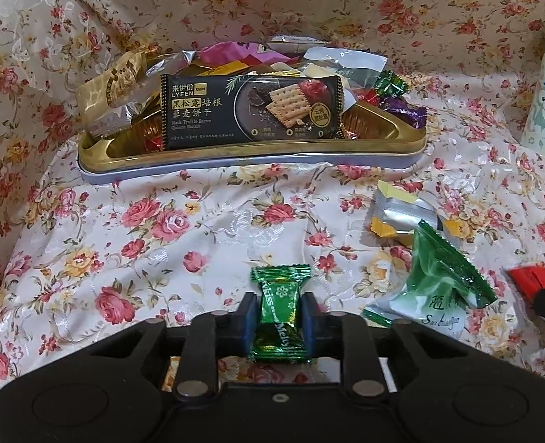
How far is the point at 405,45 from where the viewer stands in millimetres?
306

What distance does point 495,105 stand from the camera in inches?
12.94

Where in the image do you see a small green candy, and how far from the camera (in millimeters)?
(281, 302), 144 millimeters

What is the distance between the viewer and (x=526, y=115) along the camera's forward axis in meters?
0.312

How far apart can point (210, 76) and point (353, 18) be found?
206mm

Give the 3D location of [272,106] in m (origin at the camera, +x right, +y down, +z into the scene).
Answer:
(0.000, -0.082, 0.202)

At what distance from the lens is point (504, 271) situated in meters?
0.176

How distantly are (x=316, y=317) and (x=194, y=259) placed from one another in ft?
0.320

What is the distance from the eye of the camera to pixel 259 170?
0.205 m

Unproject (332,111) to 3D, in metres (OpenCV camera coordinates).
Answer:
(0.046, -0.085, 0.215)

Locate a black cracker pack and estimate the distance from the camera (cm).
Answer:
[251,112], 20.1 cm

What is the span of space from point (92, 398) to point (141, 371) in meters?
0.017

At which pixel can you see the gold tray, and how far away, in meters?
[240, 155], 0.204 meters

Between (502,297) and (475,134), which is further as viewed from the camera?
(475,134)

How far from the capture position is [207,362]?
0.069 meters

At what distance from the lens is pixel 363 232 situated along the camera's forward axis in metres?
0.196

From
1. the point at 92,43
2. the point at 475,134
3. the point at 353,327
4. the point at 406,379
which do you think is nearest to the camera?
the point at 406,379

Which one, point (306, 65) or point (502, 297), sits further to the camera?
point (306, 65)

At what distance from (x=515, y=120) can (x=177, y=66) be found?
472mm

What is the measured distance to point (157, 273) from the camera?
173mm
